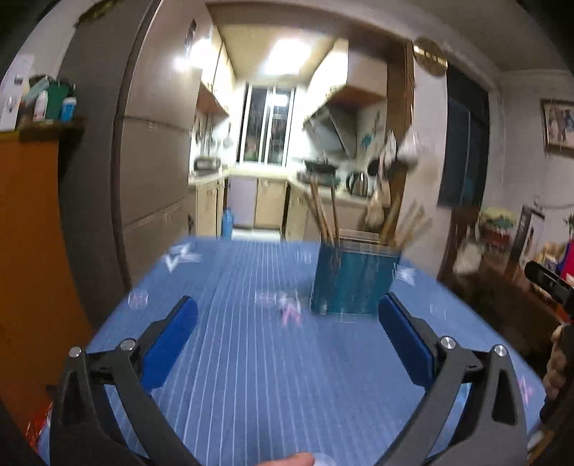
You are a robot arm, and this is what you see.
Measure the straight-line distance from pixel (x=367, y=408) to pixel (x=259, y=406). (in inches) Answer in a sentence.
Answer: My estimate is 5.2 in.
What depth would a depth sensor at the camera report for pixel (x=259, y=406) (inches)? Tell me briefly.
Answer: Close to 7.8 in.
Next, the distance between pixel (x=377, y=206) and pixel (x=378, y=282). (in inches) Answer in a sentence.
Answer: That's roughly 47.5 in.
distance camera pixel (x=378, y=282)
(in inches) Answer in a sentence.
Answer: It's about 14.2 in away.
